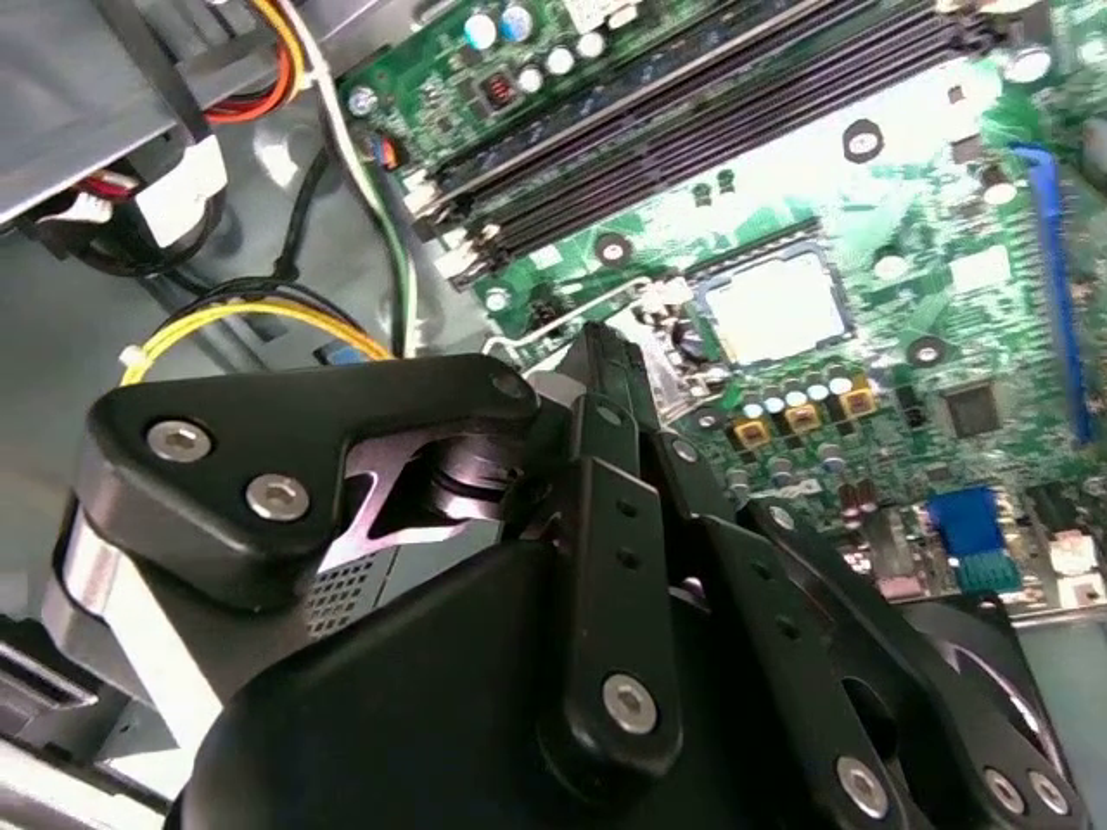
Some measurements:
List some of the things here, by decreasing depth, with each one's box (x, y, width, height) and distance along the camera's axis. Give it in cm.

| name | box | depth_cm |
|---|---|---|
| blue plastic slot | [927, 486, 78, 73] | 24.4 |
| green motherboard | [344, 0, 763, 550] | 20.9 |
| yellow cable | [119, 301, 274, 85] | 18.1 |
| white cable connector | [118, 344, 34, 26] | 17.9 |
| black RAM slot | [490, 10, 451, 218] | 17.9 |
| yellow cable | [251, 0, 55, 104] | 16.7 |
| white cable connector | [36, 192, 78, 33] | 16.6 |
| blue plastic slot | [1012, 144, 81, 300] | 16.5 |
| black RAM slot | [438, 0, 437, 204] | 15.2 |

